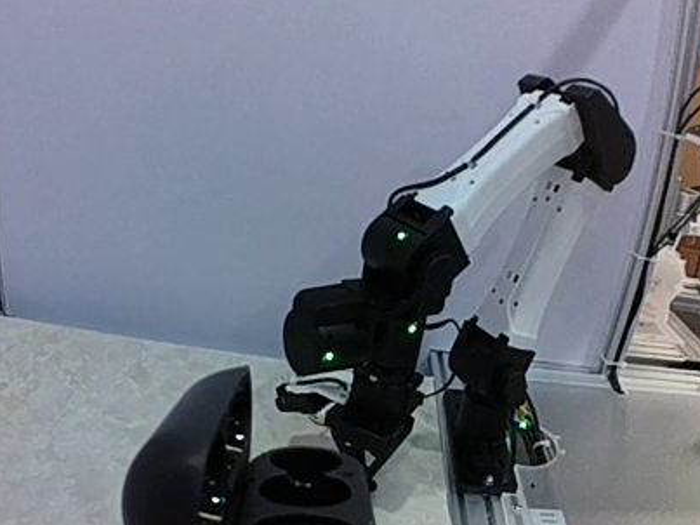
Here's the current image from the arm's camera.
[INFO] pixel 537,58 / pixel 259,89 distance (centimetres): 37.5
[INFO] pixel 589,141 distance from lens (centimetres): 53.3
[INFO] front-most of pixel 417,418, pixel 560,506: pixel 560,506
